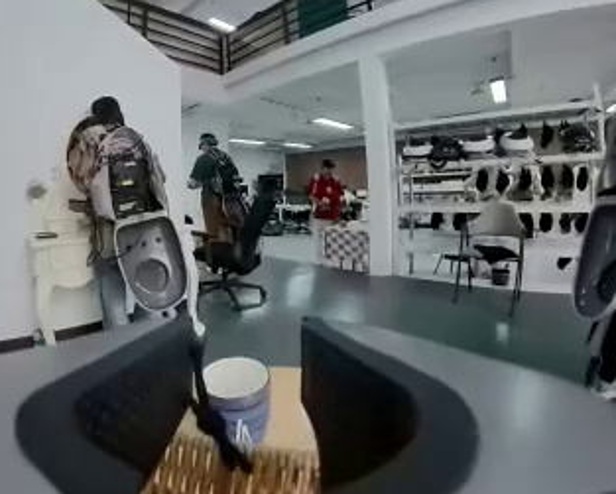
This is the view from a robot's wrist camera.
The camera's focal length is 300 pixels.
From the camera's point of view, which is nearer: the surface at <36, 258> or the surface at <134, 126>? Answer in a sentence.
That would be the surface at <36, 258>.
Which is at a greater distance from the camera, the surface at <235, 91> or the surface at <394, 311>? Answer in a sentence.
The surface at <235, 91> is the more distant one.
Depth of the surface at <18, 14> from the viewer? Answer in a sentence.
It's about 0.86 m away.
Looking at this photo, would you say the surface at <195, 44> is nearer to the camera than the surface at <422, 193>?
yep
